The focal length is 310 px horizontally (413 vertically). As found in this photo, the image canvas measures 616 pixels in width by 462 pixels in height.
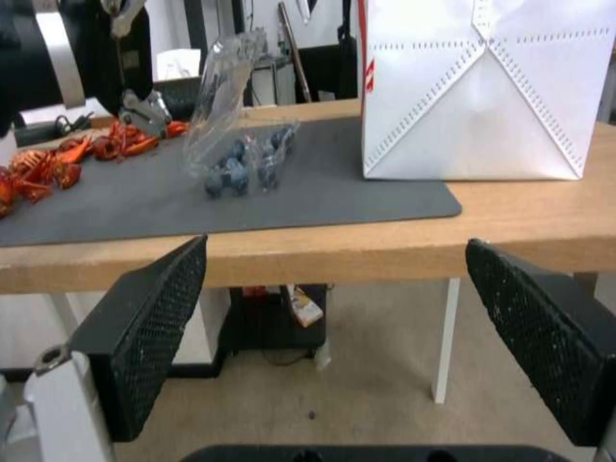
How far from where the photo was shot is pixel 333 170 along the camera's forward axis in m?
0.371

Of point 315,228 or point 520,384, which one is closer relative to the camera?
point 315,228

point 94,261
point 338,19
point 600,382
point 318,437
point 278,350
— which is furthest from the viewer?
point 338,19

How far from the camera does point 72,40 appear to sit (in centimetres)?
20.5

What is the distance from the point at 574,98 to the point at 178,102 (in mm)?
742

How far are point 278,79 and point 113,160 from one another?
161.8cm

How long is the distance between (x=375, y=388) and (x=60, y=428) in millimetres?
1170

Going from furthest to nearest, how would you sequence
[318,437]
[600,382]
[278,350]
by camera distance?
[278,350], [318,437], [600,382]

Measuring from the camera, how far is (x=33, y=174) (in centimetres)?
41.1

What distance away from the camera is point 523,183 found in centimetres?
28.9

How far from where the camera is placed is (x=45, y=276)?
0.261 metres

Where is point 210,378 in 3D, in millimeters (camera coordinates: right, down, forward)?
(-386, 414, 1208)

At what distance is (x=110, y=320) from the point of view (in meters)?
0.074

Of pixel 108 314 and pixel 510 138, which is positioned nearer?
pixel 108 314

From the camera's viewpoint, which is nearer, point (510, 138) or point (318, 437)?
point (510, 138)

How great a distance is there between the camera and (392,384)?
3.704ft

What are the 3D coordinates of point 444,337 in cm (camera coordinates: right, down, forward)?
(42.0, 23.7, 96.7)

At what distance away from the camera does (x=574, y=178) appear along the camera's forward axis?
28.5 centimetres

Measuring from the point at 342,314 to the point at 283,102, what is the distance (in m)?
1.276

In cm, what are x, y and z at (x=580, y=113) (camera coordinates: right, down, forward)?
(23.0, -7.9, 26.2)

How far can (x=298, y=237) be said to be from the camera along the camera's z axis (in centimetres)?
25.3

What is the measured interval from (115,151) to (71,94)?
1.155ft

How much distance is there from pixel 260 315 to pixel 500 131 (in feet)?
3.912
